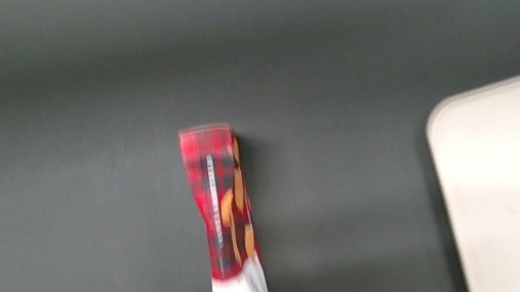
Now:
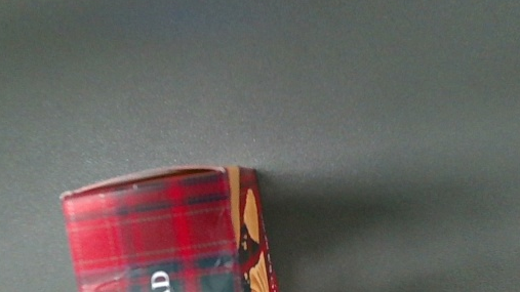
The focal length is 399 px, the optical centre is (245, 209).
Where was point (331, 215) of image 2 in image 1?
[272, 158]
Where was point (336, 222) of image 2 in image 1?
[275, 162]
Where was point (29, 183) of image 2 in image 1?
[122, 142]
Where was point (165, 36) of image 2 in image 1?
[192, 70]
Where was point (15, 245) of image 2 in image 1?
[115, 173]
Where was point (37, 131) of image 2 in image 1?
[127, 116]
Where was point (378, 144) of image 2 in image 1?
[294, 125]
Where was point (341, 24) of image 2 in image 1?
[277, 67]
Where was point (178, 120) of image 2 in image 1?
[199, 111]
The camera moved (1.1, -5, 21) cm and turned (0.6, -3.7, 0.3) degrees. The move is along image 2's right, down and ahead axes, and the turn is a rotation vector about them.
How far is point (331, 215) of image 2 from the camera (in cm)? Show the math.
Match in image 1: (272, 158)
Lens distortion: small
Corrected for the turn = (272, 158) rotated by (-0.6, 3.7, -0.3) degrees = (298, 162)
Disparity in y = 162 − 215 = -53 px
Pixels from centre = 162 − 209 = -47 px
Depth = (focal length × move down − pixels from centre × move ahead) ÷ disparity = (399 × (-5) − (-47) × 21) ÷ (-53) = (-1995 − (-987)) ÷ (-53) = -1008 ÷ (-53) = 19.0 cm
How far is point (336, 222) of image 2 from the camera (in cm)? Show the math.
Match in image 1: (275, 162)
Lens distortion: small
Corrected for the turn = (275, 162) rotated by (-0.6, 3.7, -0.3) degrees = (301, 166)
Disparity in y = 166 − 222 = -56 px
Pixels from centre = 166 − 209 = -43 px
Depth = (focal length × move down − pixels from centre × move ahead) ÷ disparity = (399 × (-5) − (-43) × 21) ÷ (-56) = (-1995 − (-903)) ÷ (-56) = -1092 ÷ (-56) = 19.5 cm
